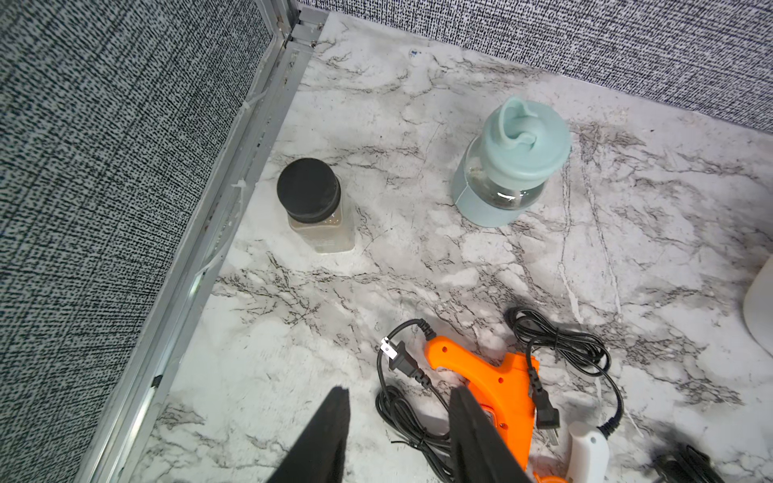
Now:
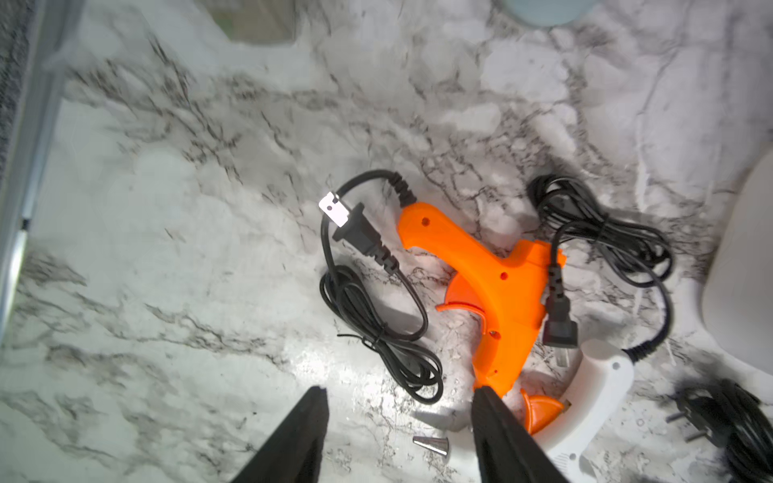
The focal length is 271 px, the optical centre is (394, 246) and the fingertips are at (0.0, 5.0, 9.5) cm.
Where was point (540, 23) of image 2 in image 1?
[489, 226]
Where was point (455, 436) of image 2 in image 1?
out of view
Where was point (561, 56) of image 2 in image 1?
[506, 237]
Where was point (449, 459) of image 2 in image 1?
out of view
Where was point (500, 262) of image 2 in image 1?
[496, 370]
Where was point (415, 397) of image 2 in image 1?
out of view
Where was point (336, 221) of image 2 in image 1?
[391, 357]
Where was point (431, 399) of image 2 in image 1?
out of view
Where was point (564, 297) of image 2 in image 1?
[542, 390]
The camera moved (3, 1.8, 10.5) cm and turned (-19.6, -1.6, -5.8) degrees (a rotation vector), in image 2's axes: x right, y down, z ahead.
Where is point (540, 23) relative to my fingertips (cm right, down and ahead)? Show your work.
Match in image 1: (489, 226)
Lens distortion: small, but non-square pixels can throw off triangulation
Depth by eye ≈ 15.7 cm
Right of the camera ≈ 8.5 cm
Down from the camera ≈ -12.2 cm
Offset = (right, down, depth) - fingertips = (8.5, -12.2, 15.7) - (0.0, 5.0, 9.5) = (8.5, -17.2, 6.2) cm
Between the fingers? no
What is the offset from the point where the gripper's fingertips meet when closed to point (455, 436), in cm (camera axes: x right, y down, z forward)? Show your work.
Match in image 1: out of view, so can't triangulate
Depth by eye ≈ 18.8 cm
Right of the camera ≈ 4.2 cm
Down from the camera ≈ 12.4 cm
Offset = (right, down, depth) - fingertips = (4.2, 12.4, 18.8) - (0.0, 5.0, 9.5) = (4.2, 7.4, 9.3) cm
Between the fingers? no
